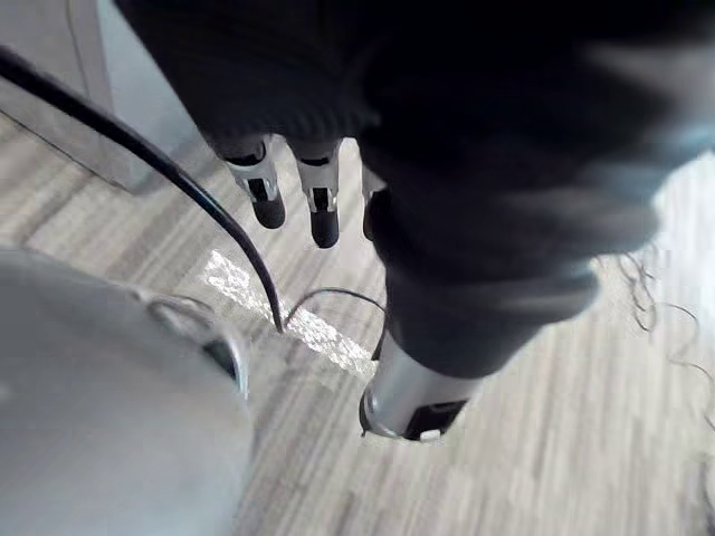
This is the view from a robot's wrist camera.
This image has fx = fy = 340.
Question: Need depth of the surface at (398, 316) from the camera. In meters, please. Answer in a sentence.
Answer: The z-distance from the camera to the surface at (398, 316) is 0.101 meters.

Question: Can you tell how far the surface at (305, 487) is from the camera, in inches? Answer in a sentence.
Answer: The range from the camera to the surface at (305, 487) is 24.2 inches.

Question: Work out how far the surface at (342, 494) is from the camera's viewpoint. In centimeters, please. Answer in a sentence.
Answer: In camera coordinates, the surface at (342, 494) has a depth of 64.4 centimeters.

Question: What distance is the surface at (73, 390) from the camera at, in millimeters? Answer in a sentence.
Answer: The estimated depth of the surface at (73, 390) from the camera is 147 millimeters.

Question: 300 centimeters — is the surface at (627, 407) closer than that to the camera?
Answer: yes

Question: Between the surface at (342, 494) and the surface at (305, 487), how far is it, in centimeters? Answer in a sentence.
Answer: In the real scene, the surface at (305, 487) and the surface at (342, 494) are separated by 7.7 centimeters, point to point.

